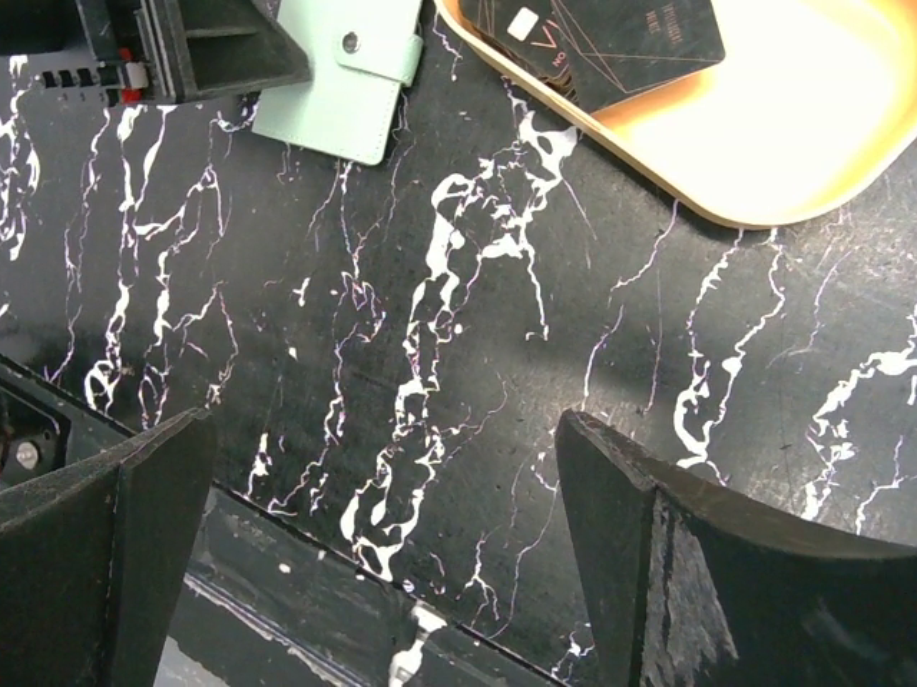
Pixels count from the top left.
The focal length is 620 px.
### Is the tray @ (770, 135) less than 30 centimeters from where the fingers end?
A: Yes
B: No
A

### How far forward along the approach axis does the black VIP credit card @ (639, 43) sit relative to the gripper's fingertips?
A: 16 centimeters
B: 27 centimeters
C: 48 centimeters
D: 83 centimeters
A

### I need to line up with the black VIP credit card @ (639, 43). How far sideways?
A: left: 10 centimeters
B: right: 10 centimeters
B

